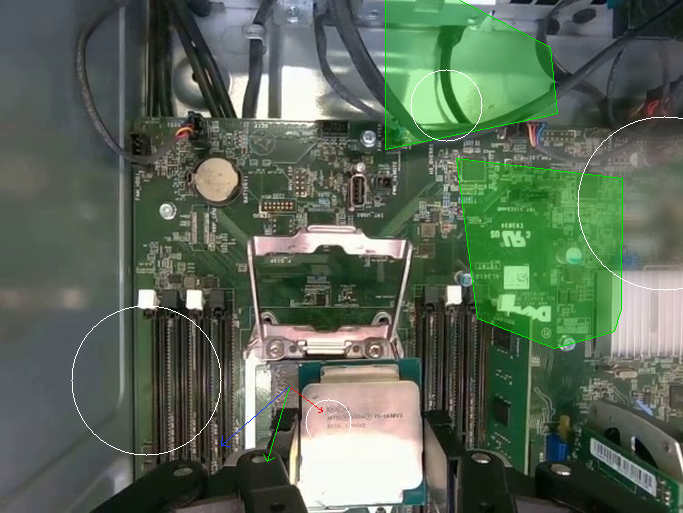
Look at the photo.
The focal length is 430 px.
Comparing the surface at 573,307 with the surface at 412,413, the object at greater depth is the surface at 573,307.
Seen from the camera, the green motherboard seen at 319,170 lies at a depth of 20.3 centimetres.
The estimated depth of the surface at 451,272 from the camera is 20.7 centimetres.
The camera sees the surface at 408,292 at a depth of 20.6 centimetres.
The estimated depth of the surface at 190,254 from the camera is 20.0 centimetres.
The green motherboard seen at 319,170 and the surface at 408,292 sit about 7.2 centimetres from each other.
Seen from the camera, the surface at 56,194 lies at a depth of 14.3 centimetres.
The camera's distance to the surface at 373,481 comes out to 14.9 centimetres.
